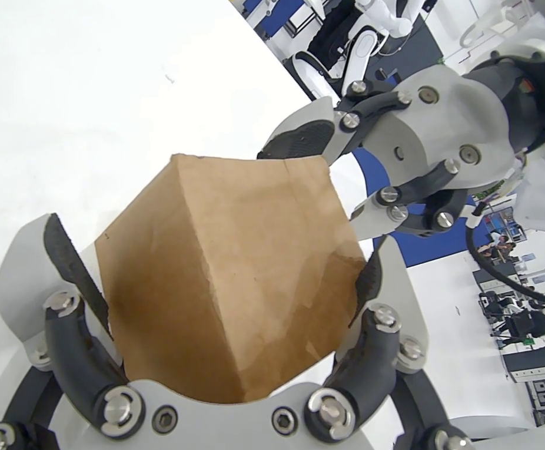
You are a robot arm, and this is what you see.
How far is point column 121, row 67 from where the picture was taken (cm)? 19.7 cm
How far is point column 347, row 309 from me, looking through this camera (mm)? 117 mm
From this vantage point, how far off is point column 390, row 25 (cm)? 184.9 cm
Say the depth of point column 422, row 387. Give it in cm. 8.1 cm
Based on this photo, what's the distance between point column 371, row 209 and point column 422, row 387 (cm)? 8.9 cm
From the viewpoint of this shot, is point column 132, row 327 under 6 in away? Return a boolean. true
